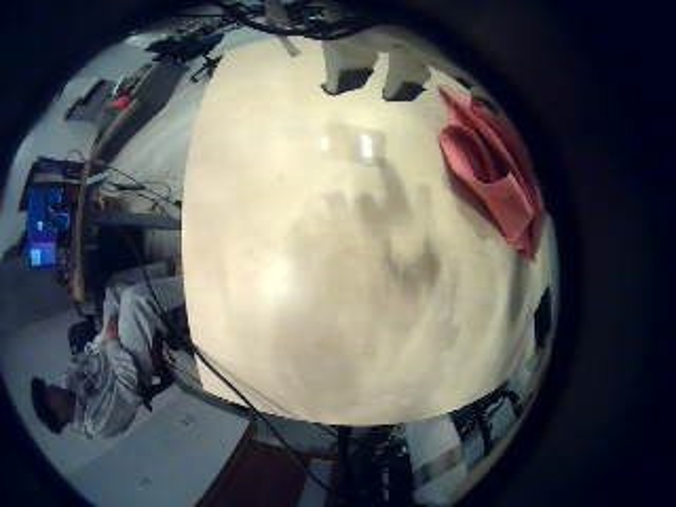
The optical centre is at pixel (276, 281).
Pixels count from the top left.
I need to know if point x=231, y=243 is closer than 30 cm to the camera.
yes
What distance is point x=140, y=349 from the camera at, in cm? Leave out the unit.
57.4
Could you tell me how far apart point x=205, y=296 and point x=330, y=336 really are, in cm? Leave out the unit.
15.9
